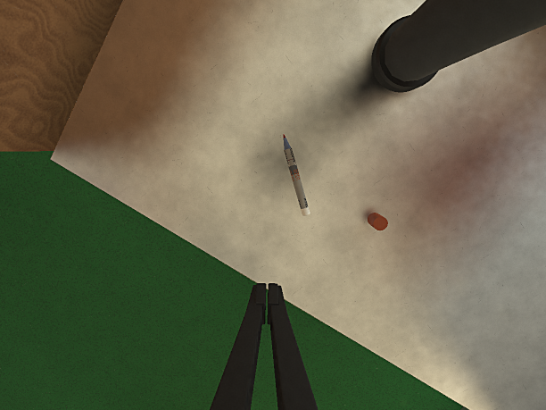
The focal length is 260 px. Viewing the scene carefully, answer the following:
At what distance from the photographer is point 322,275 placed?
0.427 metres

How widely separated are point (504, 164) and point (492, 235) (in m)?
0.110

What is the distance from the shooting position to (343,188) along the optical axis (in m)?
0.397

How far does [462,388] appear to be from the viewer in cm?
47.3

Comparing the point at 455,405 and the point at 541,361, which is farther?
the point at 455,405

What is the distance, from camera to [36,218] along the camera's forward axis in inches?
45.73

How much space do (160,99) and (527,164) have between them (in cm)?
55.1

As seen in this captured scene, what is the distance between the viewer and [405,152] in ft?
1.263

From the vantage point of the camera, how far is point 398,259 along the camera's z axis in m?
0.421

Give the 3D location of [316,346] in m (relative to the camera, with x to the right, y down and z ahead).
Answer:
(0.215, 0.705, 1.295)

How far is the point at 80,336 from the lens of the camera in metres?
1.290

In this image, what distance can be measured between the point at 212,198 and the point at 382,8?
0.354 meters

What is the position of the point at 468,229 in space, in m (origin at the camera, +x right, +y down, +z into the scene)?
(0.308, 0.038, 0.410)

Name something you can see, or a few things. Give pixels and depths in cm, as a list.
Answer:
- cylinder (377, 221): 38.2 cm
- marker (295, 178): 38.1 cm

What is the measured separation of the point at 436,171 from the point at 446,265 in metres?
0.156

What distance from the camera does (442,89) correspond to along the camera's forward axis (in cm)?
36.7

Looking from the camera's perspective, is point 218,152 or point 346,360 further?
point 346,360

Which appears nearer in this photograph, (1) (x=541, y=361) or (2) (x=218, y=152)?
(2) (x=218, y=152)
